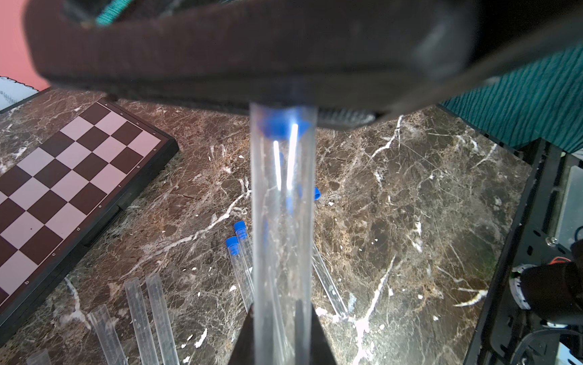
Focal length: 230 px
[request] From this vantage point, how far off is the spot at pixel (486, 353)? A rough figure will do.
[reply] ~0.30 m
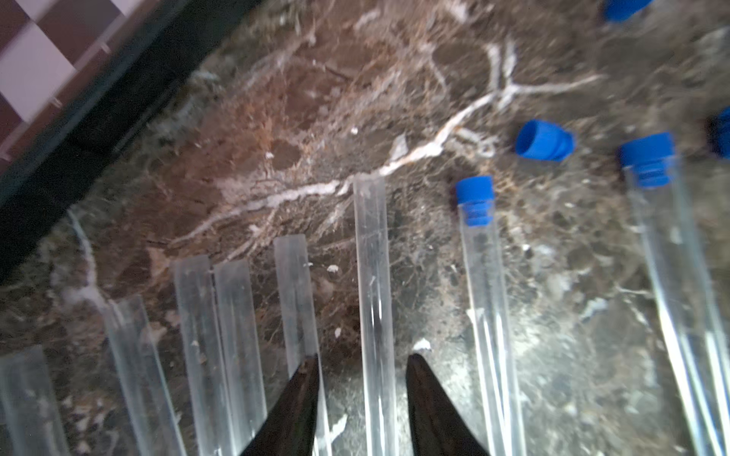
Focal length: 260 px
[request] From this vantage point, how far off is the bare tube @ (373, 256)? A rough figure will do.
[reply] ~0.13 m
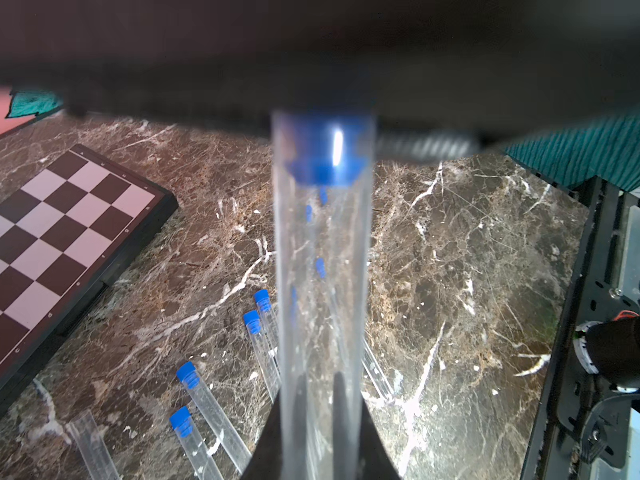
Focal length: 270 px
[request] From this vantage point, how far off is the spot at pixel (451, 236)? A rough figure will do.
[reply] ~0.38 m
